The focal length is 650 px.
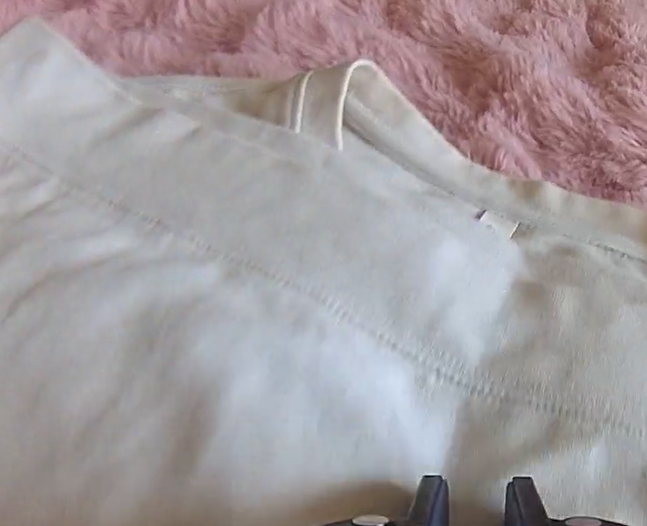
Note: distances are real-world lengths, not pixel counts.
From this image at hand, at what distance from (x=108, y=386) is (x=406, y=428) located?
0.275 ft

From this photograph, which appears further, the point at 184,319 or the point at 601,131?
the point at 601,131

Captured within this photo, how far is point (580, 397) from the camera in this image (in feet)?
0.597

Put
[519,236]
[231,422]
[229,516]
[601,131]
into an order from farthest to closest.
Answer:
[601,131], [519,236], [231,422], [229,516]

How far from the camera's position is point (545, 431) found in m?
0.174

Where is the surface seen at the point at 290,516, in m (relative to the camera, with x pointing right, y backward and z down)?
(-0.010, -0.150, 0.060)

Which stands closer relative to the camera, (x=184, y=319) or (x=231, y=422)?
(x=231, y=422)

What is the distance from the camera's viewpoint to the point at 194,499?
0.498 feet

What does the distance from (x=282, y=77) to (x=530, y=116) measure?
0.120m

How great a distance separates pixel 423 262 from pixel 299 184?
0.055m

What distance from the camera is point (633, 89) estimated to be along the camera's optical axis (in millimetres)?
319

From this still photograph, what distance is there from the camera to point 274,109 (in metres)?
0.268

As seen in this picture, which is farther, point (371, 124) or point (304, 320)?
point (371, 124)

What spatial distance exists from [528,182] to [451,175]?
0.033m

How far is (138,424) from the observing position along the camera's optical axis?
0.548 feet

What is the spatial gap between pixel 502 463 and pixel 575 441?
0.024m

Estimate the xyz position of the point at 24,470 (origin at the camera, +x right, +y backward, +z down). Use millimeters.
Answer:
(-82, -156, 51)

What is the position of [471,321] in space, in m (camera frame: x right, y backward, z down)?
(0.046, -0.200, 0.018)

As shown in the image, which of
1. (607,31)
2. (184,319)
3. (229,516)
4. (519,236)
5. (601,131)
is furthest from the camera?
(607,31)

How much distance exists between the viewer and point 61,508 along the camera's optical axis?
0.490 ft

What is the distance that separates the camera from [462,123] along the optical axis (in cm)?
30.0

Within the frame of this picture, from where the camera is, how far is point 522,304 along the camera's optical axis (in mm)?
205

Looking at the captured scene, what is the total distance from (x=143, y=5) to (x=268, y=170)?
0.196m
